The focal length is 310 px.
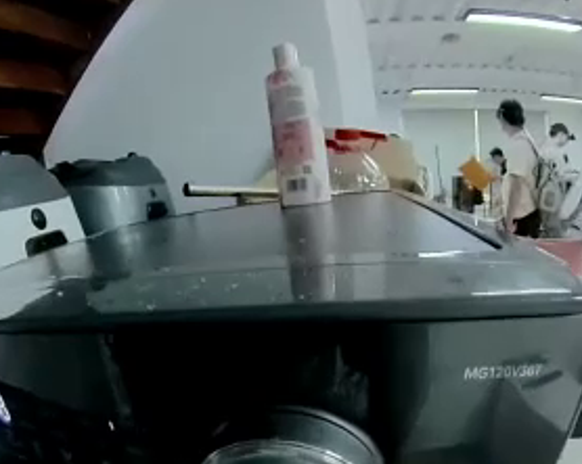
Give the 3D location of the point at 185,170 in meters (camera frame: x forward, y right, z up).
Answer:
(1.602, -0.523, 0.331)

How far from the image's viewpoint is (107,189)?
42.25 inches

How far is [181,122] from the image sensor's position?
5.089 ft

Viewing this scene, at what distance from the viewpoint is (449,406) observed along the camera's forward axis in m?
0.083

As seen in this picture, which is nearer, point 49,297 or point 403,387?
point 403,387

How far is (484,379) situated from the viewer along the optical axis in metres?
0.082

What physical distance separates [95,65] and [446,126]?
609.9 centimetres

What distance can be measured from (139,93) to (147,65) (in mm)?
142

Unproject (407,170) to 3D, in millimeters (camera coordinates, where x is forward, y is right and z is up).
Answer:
(1315, 461, 255)

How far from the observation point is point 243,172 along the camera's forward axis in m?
1.586

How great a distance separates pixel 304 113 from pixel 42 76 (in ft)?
5.527

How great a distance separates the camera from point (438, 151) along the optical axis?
243.33 inches

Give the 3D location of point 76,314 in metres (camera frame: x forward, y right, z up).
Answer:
(0.109, -0.089, -0.030)

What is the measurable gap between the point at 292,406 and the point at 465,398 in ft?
0.175

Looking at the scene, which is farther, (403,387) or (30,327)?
(30,327)

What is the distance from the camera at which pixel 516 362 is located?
0.080 meters

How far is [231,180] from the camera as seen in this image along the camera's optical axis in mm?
1600

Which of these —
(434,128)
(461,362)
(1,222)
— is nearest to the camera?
(461,362)

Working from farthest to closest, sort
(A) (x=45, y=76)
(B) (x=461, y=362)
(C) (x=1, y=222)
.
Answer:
(A) (x=45, y=76)
(C) (x=1, y=222)
(B) (x=461, y=362)

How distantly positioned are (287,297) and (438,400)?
5.5 centimetres

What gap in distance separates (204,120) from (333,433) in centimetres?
164.3

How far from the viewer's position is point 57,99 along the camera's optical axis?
149.9cm

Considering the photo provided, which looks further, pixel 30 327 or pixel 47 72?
pixel 47 72
